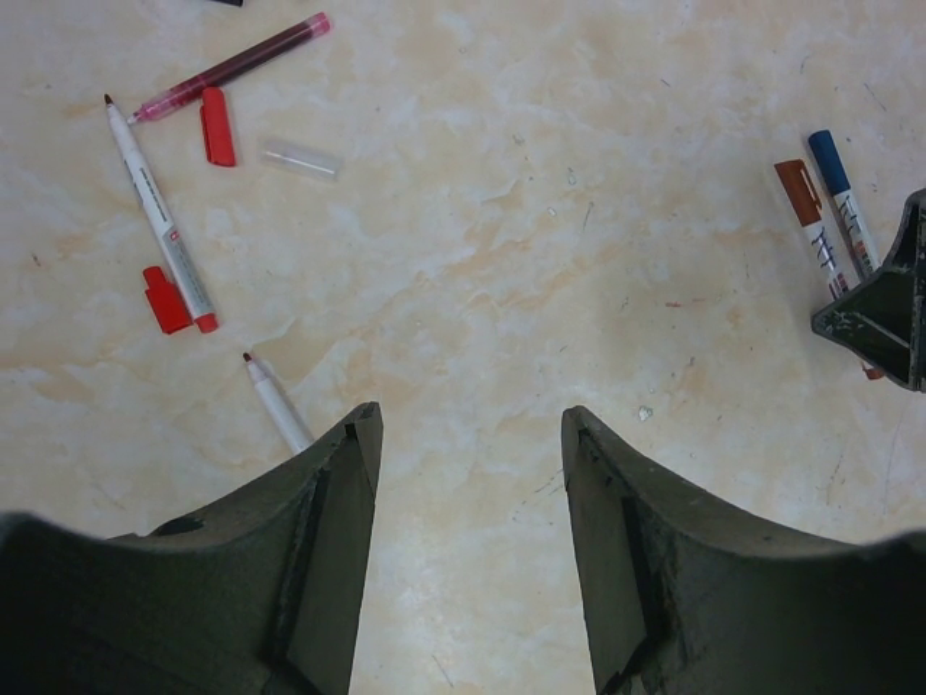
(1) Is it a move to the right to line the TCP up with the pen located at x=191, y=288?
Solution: No.
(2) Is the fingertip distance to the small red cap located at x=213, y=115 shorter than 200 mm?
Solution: No.
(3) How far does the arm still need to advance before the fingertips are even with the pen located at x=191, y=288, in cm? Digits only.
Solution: 12
